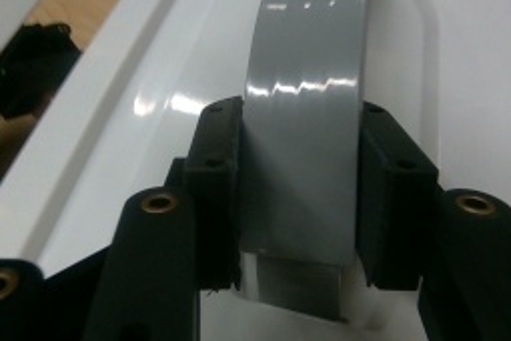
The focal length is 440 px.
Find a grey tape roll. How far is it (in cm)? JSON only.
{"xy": [299, 141], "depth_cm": 9.0}
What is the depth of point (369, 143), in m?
0.082
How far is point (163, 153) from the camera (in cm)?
14.7
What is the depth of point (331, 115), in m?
0.089
